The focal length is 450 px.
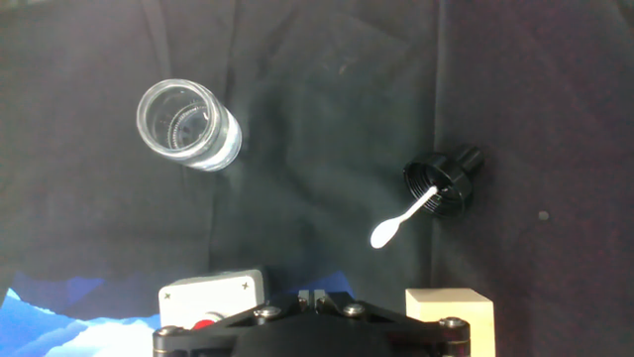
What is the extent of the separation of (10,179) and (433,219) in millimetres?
413

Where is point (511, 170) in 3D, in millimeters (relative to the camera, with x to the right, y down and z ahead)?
(185, -4, 435)

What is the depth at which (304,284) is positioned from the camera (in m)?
0.43

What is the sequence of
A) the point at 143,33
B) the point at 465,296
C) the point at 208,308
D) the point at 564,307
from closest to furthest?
the point at 208,308 < the point at 465,296 < the point at 564,307 < the point at 143,33

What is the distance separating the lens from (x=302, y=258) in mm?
429

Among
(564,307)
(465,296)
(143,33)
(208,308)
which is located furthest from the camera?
(143,33)

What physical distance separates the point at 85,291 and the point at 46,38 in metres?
0.25

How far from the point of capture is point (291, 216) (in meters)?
0.43

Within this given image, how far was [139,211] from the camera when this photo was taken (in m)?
0.43

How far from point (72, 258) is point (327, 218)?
0.808 feet

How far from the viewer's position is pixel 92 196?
43.6cm

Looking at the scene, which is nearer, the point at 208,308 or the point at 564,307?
the point at 208,308

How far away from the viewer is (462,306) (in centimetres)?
36.6

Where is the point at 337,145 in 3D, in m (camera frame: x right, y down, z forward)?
(0.017, -0.029, 0.440)

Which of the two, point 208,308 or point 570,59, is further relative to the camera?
point 570,59

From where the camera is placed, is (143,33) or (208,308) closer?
(208,308)

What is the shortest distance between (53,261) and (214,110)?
23.4 centimetres

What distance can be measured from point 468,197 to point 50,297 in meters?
0.40

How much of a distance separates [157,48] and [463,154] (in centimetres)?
31.5

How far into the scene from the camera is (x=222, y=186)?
17.16 inches

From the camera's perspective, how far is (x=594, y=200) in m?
0.43

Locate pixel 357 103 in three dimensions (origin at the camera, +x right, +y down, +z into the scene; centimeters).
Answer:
(3.7, -7.0, 44.3)

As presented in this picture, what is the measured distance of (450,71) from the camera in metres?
0.45
